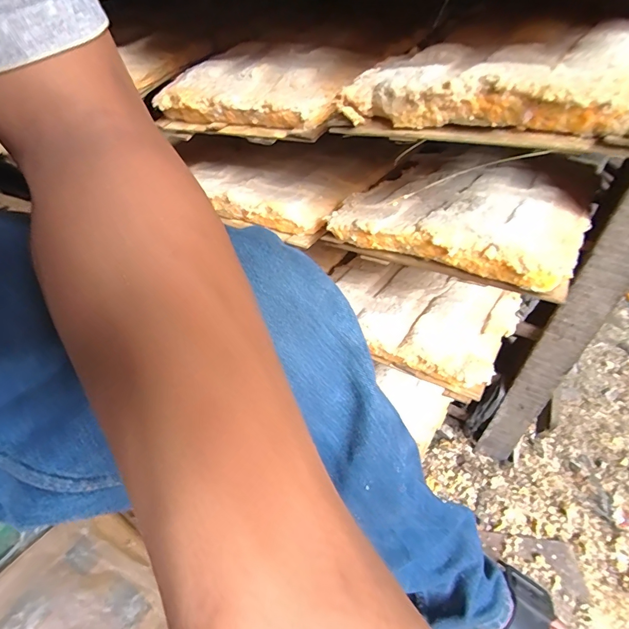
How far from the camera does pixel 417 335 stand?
17.02 inches

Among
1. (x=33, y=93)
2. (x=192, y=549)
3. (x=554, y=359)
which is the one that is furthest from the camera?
(x=554, y=359)

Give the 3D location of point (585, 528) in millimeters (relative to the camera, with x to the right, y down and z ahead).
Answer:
(387, 306, 558)

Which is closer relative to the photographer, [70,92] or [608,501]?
[70,92]

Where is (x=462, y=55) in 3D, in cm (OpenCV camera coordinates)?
(12.2, -21.3, 32.1)

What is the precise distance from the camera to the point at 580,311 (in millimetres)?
445

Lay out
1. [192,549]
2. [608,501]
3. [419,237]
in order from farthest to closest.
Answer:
[608,501], [419,237], [192,549]

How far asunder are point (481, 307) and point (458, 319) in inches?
1.55

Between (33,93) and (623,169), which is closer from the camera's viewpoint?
(33,93)

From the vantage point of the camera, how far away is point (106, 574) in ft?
1.361

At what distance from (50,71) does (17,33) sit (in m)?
0.014

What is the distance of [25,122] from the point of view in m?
0.158

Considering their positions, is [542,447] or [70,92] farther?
[542,447]

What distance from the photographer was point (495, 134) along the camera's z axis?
0.276m

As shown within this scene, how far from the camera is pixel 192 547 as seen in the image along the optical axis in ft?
0.252

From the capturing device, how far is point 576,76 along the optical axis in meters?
0.251

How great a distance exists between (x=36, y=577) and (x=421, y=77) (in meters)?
0.596

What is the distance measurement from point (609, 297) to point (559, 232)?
0.405ft

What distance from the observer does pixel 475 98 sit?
27.1 cm

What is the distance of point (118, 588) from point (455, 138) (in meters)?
0.532

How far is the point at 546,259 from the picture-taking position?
321mm

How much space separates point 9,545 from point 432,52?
68.5cm

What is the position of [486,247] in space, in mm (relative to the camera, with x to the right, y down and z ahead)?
(144, -57, 328)
